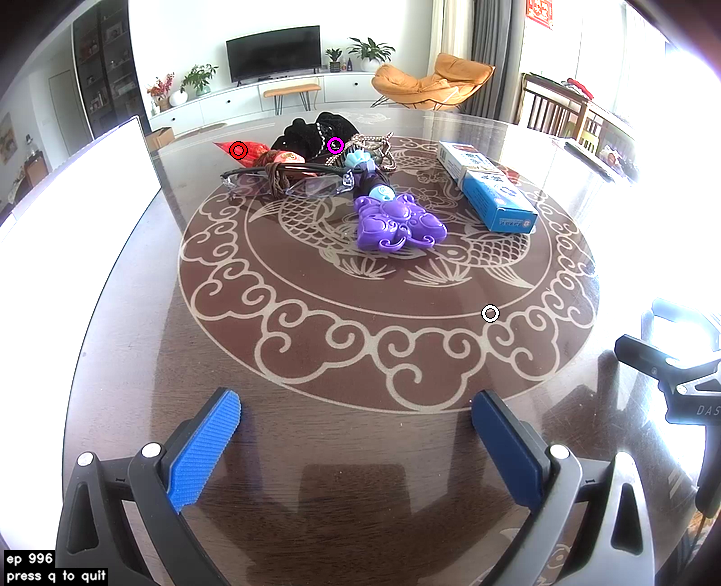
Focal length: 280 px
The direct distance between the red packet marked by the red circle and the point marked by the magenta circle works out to 9.2cm.
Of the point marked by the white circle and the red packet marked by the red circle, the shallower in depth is the point marked by the white circle.
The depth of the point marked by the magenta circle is 22.9cm.
